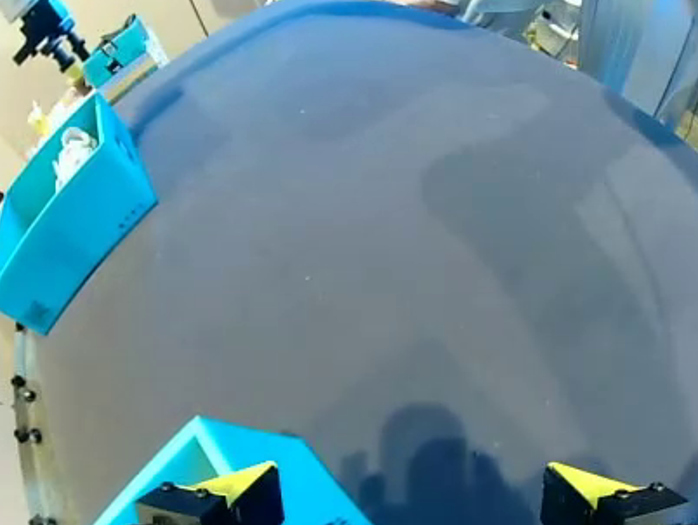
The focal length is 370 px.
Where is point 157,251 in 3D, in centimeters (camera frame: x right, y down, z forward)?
(-26.0, -2.6, 45.1)

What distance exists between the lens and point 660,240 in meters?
0.294

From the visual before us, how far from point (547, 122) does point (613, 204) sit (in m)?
0.149

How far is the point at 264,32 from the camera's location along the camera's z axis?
2.555 ft

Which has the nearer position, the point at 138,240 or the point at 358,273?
the point at 358,273

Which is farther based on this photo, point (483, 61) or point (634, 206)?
point (483, 61)

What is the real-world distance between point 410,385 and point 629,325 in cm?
21.3

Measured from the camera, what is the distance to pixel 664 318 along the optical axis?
254 millimetres

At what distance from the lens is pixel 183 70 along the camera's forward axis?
79.5 centimetres

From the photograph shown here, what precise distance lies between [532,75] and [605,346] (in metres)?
0.433

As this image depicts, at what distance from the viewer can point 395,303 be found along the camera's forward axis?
32.8 centimetres

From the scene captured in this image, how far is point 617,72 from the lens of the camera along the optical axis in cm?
61.0

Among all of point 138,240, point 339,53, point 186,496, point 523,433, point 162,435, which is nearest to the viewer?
point 186,496

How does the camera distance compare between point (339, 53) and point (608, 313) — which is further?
point (339, 53)

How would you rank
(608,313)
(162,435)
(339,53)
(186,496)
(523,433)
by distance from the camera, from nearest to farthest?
(186,496)
(523,433)
(608,313)
(162,435)
(339,53)

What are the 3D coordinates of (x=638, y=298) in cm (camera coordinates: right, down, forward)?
(27.4, 2.3, 27.2)

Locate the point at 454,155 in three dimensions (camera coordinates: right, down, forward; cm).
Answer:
(11.7, -12.8, 40.6)

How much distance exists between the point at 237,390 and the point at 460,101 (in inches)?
17.63

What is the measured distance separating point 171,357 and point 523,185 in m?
0.427

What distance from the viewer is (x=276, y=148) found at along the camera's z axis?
48.5 cm

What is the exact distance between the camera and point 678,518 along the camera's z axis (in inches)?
1.58

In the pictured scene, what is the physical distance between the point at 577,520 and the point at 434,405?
0.216 meters

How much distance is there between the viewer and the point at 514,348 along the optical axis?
0.280 meters
